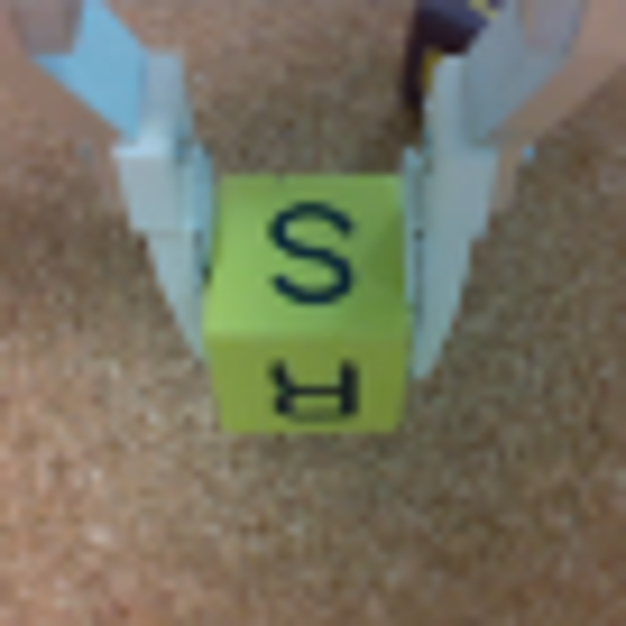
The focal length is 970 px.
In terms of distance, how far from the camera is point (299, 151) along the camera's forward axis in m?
0.27

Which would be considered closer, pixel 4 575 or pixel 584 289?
pixel 4 575

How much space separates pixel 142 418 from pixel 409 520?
6.4 centimetres

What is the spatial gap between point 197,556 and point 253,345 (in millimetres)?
56

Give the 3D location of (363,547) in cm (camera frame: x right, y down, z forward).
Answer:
(1.1, 5.0, 20.5)

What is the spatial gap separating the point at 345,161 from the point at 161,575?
0.12 metres

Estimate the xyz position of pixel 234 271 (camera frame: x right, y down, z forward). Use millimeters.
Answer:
(-14, -8, 176)

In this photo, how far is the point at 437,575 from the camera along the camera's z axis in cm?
20.2

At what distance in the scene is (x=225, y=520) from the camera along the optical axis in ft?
0.68

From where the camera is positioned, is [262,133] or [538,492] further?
[262,133]

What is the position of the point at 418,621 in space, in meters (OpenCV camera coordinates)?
(0.021, 0.063, 0.196)

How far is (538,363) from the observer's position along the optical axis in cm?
23.2

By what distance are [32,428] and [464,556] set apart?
99mm

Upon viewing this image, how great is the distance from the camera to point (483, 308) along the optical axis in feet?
0.79

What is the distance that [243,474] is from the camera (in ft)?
0.70

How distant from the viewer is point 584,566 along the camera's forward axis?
0.20 meters

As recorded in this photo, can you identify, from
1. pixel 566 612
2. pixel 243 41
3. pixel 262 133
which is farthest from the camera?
pixel 243 41

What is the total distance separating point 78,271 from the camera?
24.2 centimetres

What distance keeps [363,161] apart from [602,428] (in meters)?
0.10

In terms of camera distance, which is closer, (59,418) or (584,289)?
(59,418)

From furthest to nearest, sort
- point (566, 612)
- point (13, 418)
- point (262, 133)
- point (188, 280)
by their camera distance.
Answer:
point (262, 133) > point (13, 418) > point (566, 612) > point (188, 280)

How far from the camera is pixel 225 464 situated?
0.703 ft
